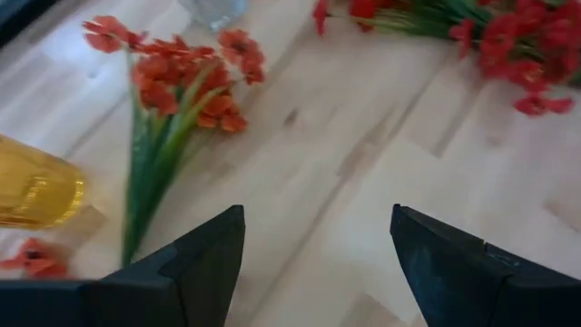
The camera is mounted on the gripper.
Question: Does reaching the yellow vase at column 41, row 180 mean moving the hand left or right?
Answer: left

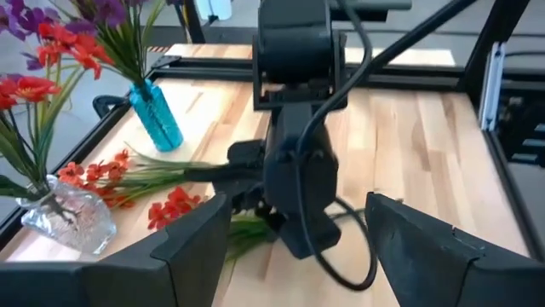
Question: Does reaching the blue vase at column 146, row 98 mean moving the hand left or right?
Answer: left

